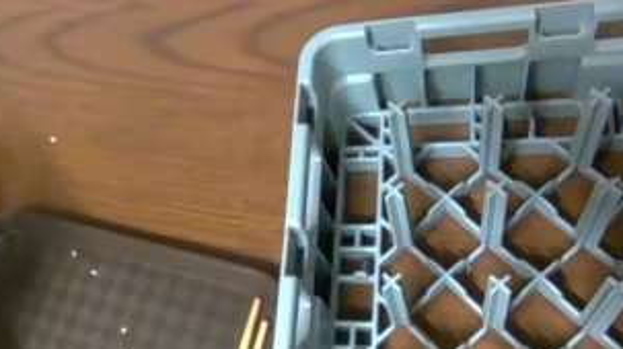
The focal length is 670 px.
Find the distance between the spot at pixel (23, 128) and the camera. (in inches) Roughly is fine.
around 23 in
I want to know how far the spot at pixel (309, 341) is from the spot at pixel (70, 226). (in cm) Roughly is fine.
around 24 cm
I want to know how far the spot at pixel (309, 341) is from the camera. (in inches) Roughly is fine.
around 15 in
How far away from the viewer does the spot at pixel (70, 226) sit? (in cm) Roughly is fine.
around 52 cm
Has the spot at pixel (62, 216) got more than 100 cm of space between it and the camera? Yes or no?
no
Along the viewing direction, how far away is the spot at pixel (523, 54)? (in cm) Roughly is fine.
around 44 cm
